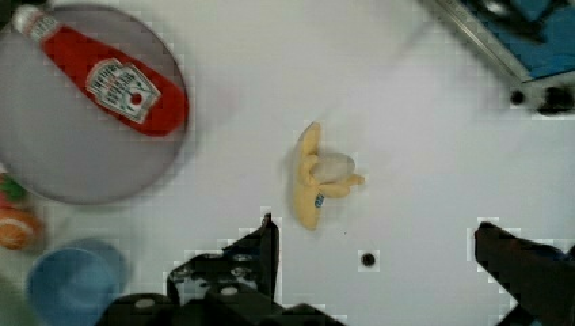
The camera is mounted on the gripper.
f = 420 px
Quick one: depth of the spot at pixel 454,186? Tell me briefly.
Relative to the camera, the spot at pixel 454,186 sits at a depth of 51.4 centimetres.

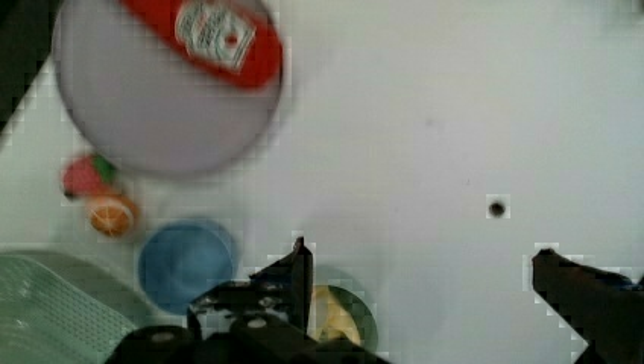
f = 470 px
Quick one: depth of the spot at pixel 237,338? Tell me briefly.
Relative to the camera, the spot at pixel 237,338 sits at a depth of 9.7 centimetres.

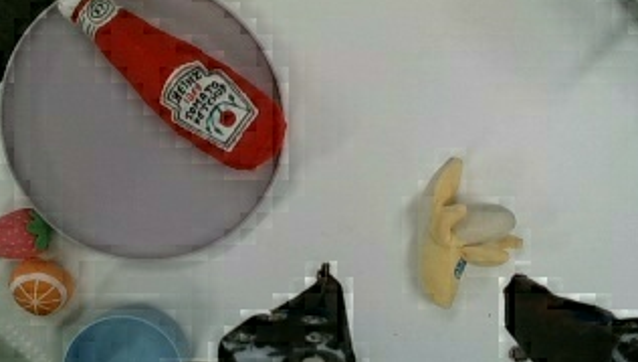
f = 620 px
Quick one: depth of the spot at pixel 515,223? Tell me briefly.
Relative to the camera, the spot at pixel 515,223 sits at a depth of 58.6 centimetres.

